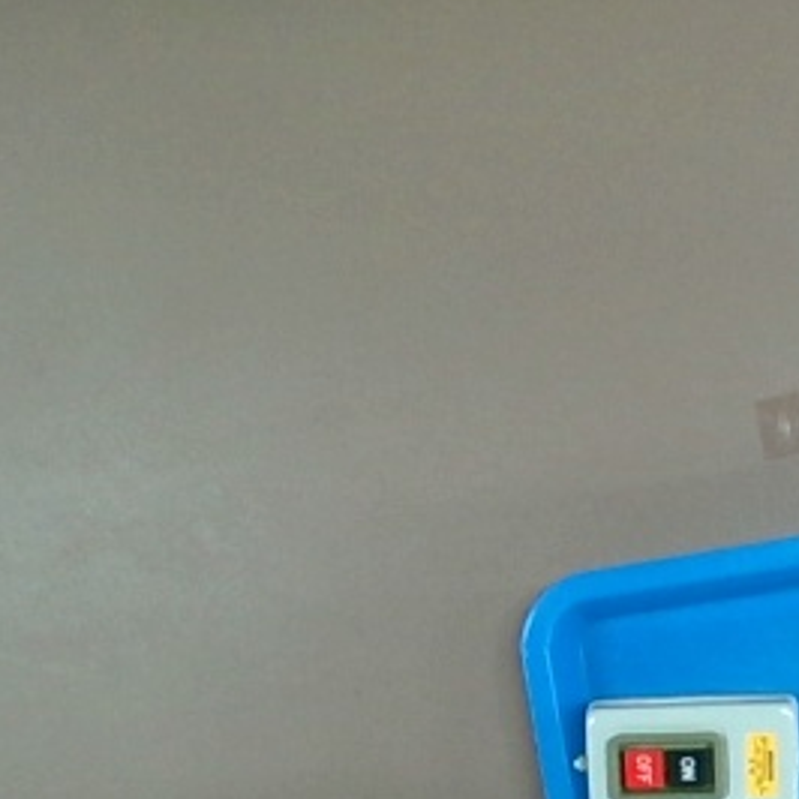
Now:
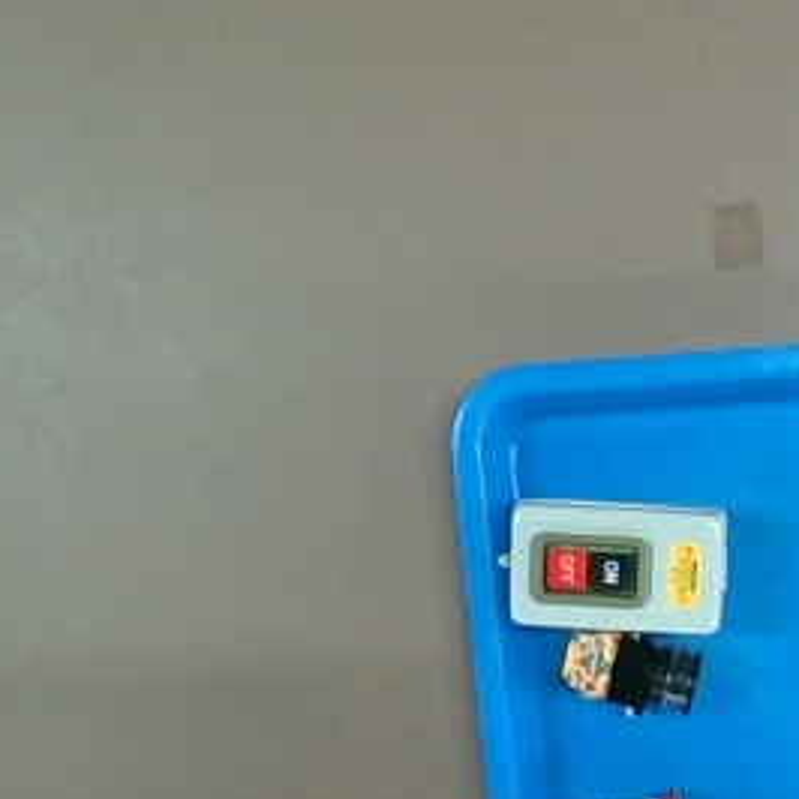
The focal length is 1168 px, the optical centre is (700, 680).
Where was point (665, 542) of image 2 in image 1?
[739, 733]
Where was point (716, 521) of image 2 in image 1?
[787, 707]
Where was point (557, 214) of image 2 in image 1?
[607, 424]
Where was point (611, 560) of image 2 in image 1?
[687, 756]
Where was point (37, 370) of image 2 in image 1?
[123, 617]
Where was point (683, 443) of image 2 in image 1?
[747, 630]
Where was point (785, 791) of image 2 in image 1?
out of view
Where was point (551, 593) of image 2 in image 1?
[629, 793]
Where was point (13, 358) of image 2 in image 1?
[101, 607]
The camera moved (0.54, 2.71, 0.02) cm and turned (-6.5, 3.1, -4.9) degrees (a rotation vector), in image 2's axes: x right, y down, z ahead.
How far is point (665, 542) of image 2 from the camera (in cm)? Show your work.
Match in image 1: (739, 733)
Lens distortion: small
Without the rotation = (739, 733) rotated by (6.5, -3.1, 4.9) degrees = (677, 601)
Disparity in y = 601 - 542 = 59 px
Pixels from centre = 601 - 680 = -79 px
Depth = (focal length * move down - pixels from centre * move ahead) / disparity = (1168 * 2.71 - (-79) * 0.02) / 59 = (3165.28 - (-1.58)) / 59 = 3166.86 / 59 = 53.7 cm
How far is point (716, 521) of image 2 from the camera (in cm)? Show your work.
Match in image 1: (787, 707)
Lens distortion: small
Without the rotation = (787, 707) rotated by (6.5, -3.1, 4.9) degrees = (727, 579)
Disparity in y = 579 - 521 = 58 px
Pixels from centre = 579 - 680 = -101 px
Depth = (focal length * move down - pixels from centre * move ahead) / disparity = (1168 * 2.71 - (-101) * 0.02) / 58 = (3165.28 - (-2.02)) / 58 = 3167.3 / 58 = 54.6 cm
